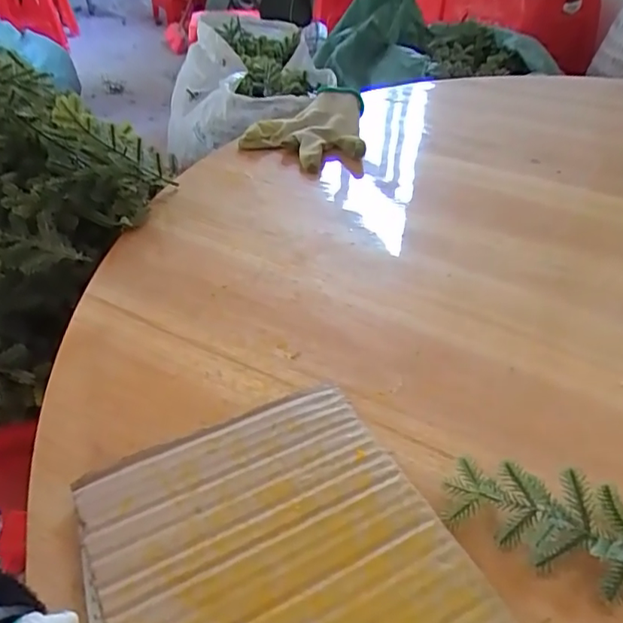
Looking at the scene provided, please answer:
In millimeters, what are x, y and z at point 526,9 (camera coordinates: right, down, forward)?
(640, -900, 1592)

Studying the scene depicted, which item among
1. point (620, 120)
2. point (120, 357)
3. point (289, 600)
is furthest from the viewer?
point (620, 120)

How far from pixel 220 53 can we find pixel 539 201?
568mm

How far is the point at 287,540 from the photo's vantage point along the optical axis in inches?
10.68

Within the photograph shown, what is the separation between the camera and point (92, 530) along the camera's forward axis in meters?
0.273

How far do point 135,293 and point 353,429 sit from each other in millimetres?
218

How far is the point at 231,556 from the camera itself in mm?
265

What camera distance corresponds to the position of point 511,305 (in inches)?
16.80

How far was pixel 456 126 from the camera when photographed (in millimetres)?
702

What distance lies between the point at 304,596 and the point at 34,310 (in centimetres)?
34.2

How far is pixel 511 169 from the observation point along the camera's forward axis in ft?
2.028

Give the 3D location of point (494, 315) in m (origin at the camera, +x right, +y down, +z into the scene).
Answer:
(0.144, 0.003, 0.418)

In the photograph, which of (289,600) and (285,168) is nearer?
(289,600)

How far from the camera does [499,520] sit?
0.921 feet

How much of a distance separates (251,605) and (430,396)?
171mm

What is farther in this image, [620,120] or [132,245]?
[620,120]

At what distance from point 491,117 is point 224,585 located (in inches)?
27.70

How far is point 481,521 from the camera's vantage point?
28.4 centimetres

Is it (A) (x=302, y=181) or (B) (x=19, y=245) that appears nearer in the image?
(B) (x=19, y=245)

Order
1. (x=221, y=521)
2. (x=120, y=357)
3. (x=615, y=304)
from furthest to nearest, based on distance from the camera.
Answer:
(x=615, y=304)
(x=120, y=357)
(x=221, y=521)

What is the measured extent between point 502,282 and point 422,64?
0.840 meters

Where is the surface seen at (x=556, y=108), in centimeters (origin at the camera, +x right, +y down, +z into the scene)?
(35.8, -29.7, 78.1)

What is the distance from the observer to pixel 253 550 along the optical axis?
26.7 centimetres
